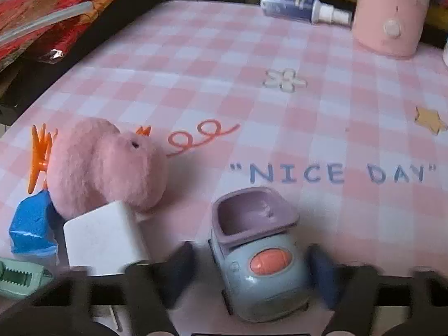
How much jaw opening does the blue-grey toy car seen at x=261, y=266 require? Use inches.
1.3 in
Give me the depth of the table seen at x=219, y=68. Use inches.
11.2 in
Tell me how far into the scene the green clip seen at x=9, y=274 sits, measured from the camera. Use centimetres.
13.5 cm
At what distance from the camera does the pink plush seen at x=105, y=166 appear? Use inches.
6.1 in
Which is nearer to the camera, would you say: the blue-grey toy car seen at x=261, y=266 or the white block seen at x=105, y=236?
the blue-grey toy car
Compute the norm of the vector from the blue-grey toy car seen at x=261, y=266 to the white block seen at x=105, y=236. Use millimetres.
85 mm
